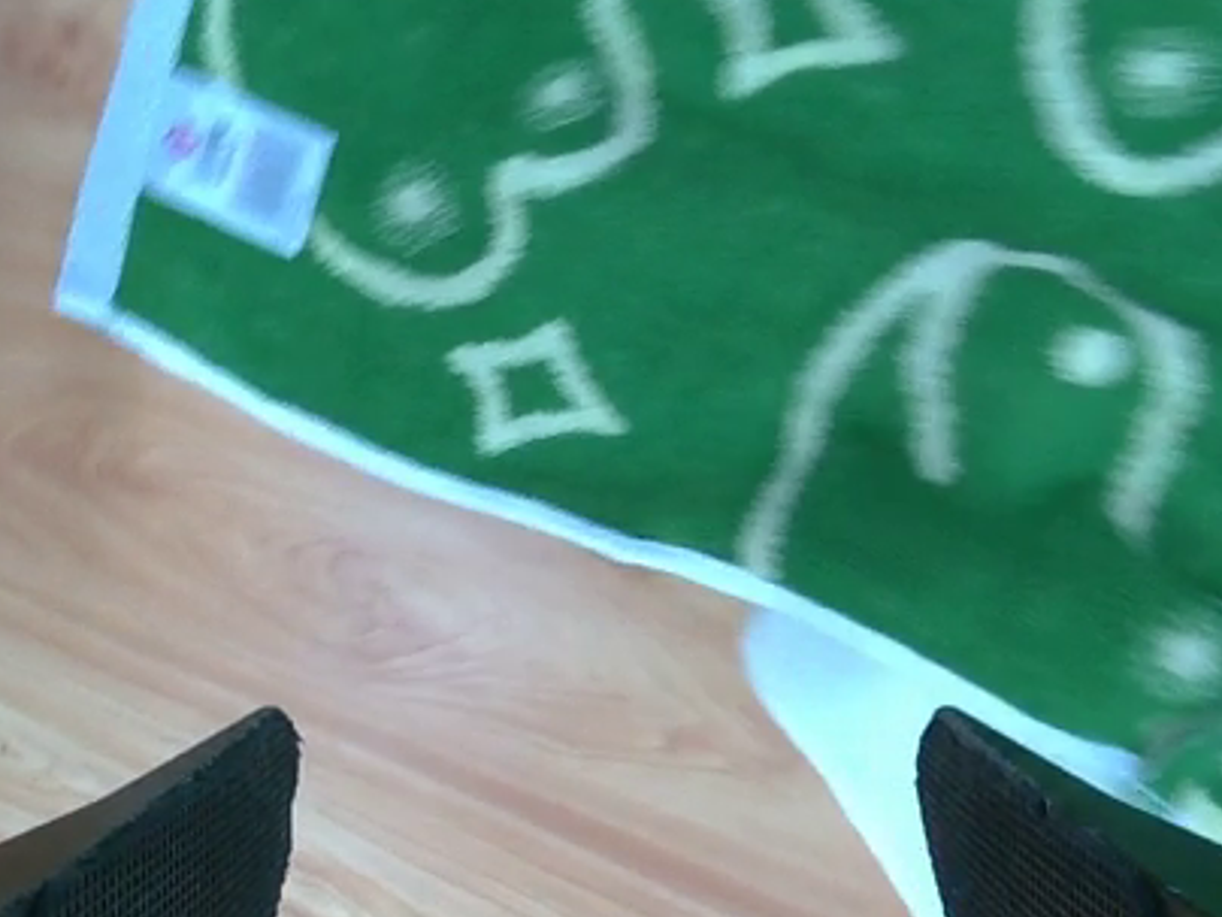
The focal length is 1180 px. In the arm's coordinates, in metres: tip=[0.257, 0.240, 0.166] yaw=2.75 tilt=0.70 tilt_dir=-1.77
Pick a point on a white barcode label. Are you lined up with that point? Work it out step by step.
White barcode label: at (237, 161)
Going straight down, the gripper lands at: (697, 578)
Gap right in the image ~ -0.118 m
Gap up in the image ~ 0.098 m
Image right, in the arm's axes = (cos(yaw), sin(yaw)) = (cos(2.75), sin(2.75)) = (-0.924, 0.382)
Image up, in the arm's axes = (-sin(yaw), cos(yaw)) = (-0.382, -0.924)
Move = gap right * image right + gap up * image up = -0.118 * (-0.924, 0.382) + 0.098 * (-0.382, -0.924) = (0.072, -0.136) m
New position = tip + move = (0.257, 0.240) + (0.072, -0.136) = (0.329, 0.104) m
Length of the move = sqrt(0.072**2 + (-0.136)**2) = 0.154 m
Lined up (within 0.02 m)? 0.154 >= 0.02, so no
